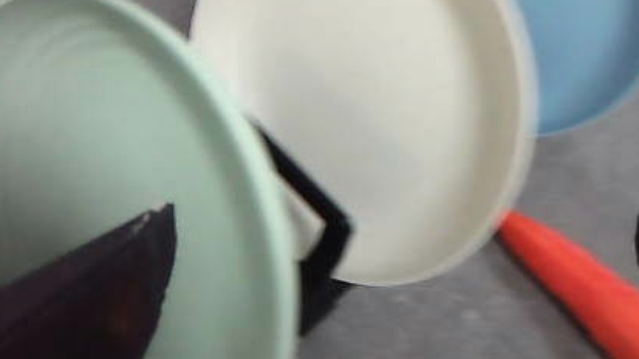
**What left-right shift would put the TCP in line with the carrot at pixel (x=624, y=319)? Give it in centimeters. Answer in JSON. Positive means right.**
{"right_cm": 11.6}

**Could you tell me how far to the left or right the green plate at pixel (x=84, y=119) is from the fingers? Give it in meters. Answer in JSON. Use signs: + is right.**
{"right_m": -0.128}

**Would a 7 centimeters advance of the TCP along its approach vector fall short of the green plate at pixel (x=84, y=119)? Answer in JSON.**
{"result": true}

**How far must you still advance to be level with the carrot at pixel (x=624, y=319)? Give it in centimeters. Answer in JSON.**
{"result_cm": 19.9}

